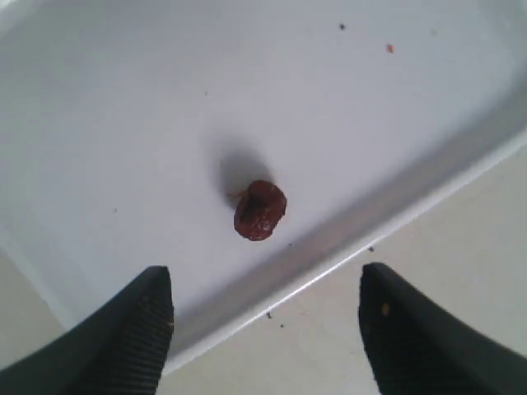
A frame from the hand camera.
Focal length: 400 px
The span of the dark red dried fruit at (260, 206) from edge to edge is 0.8 inches.
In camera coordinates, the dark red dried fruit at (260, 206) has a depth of 7.0 inches.
